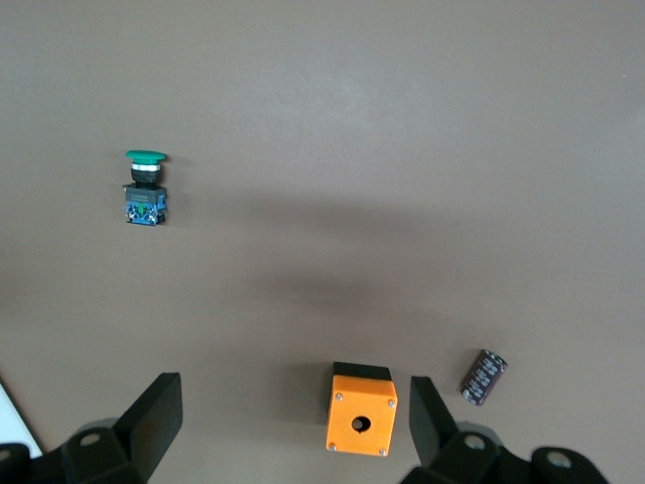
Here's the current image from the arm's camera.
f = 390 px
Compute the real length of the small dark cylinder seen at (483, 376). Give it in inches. 2.6
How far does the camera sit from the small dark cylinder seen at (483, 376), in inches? 18.3
